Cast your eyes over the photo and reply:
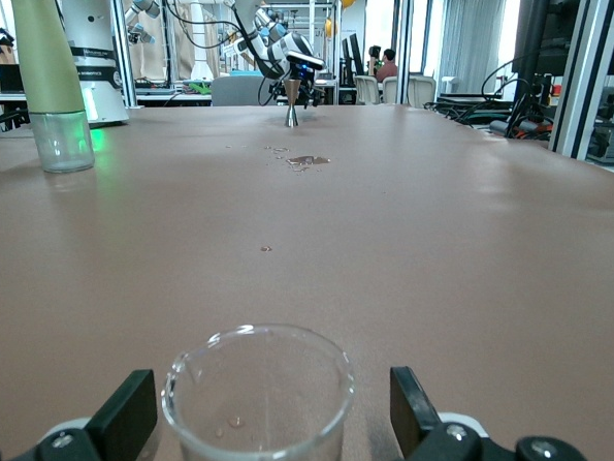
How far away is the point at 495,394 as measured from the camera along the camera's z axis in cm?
18.1

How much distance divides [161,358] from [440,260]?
0.688ft

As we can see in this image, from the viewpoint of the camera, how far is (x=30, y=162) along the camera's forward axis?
63.8 centimetres

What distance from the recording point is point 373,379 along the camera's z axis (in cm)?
19.0

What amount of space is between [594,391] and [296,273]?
17.9 cm

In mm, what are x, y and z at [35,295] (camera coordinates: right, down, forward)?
(-178, 42, 258)

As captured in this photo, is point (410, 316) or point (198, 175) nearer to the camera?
point (410, 316)

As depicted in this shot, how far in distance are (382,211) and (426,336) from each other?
21.4cm

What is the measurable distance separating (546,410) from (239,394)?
0.133 metres

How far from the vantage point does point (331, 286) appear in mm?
271

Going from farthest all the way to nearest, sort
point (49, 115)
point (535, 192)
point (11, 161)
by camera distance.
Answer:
point (11, 161), point (49, 115), point (535, 192)

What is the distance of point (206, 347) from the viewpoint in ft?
0.673

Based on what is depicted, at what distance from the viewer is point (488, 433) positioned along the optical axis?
0.530 feet

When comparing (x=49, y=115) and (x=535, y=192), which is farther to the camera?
(x=49, y=115)

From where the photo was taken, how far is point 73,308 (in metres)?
0.244

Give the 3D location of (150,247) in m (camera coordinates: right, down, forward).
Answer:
(-0.130, 0.014, 0.329)

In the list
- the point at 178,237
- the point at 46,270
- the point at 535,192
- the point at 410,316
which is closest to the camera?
the point at 410,316

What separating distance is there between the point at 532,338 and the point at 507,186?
1.083 ft

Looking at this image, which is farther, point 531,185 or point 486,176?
point 486,176

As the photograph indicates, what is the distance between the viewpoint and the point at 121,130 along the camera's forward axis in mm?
991

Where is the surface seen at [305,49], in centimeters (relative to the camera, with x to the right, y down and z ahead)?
(-0.3, -52.1, 113.9)

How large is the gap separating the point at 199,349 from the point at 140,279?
101mm

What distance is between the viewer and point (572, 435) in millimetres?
161
